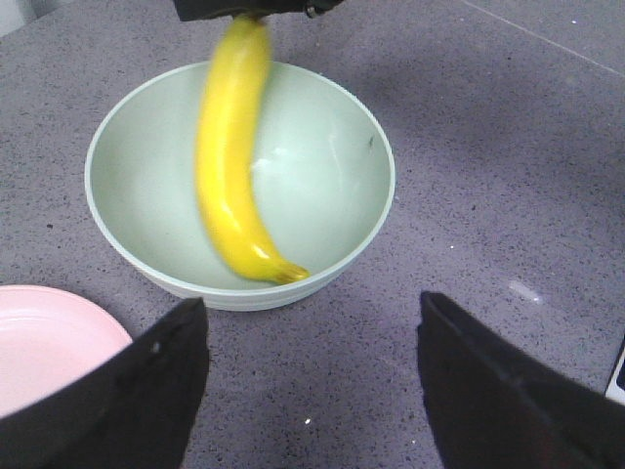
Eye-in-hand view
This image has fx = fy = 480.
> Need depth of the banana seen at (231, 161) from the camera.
33.1cm
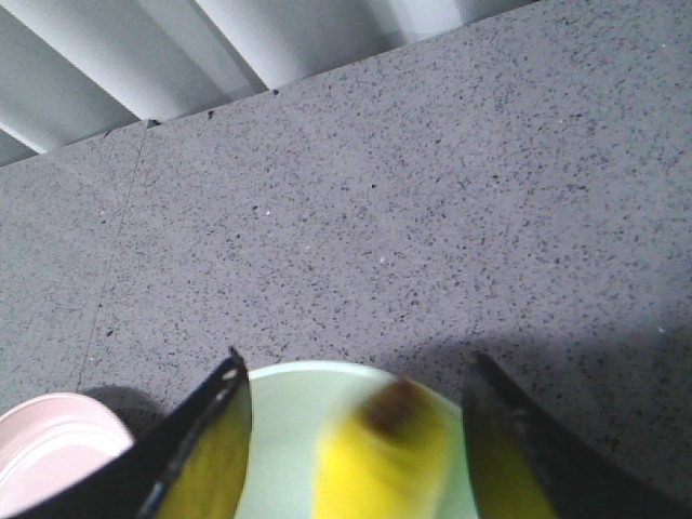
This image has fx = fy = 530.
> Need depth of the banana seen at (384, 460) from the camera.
14.6cm
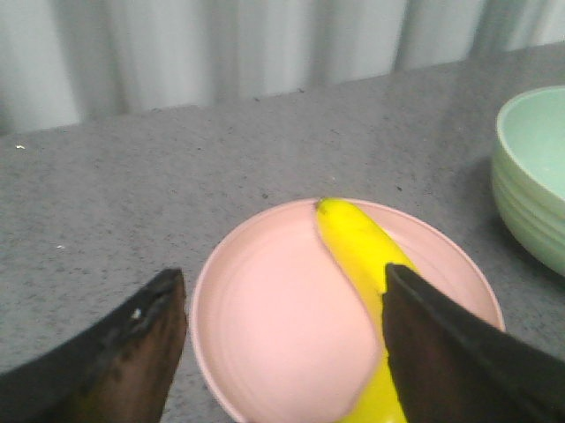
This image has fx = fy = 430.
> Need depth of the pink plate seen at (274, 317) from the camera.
30.4cm
